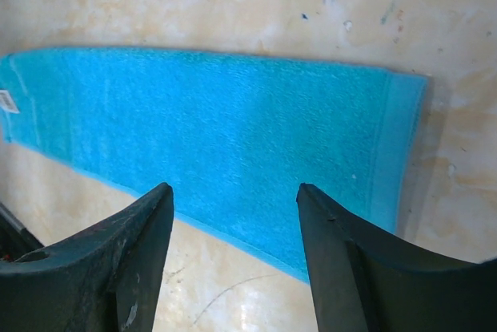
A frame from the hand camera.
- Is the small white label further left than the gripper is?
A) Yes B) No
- A
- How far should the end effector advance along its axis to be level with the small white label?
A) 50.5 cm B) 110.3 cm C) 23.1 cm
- C
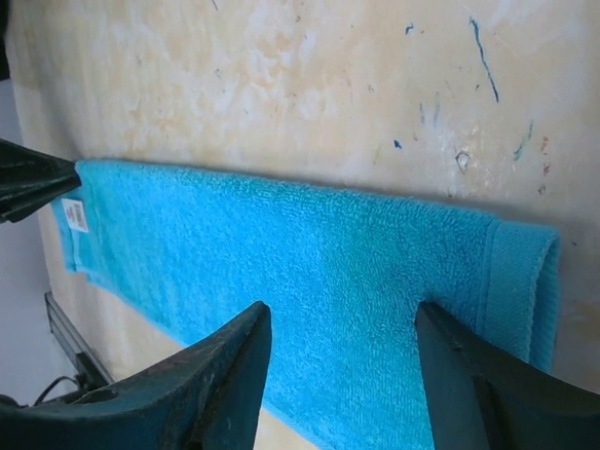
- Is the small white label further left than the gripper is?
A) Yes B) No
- A
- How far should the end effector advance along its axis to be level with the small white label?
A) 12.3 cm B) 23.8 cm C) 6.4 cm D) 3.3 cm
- B
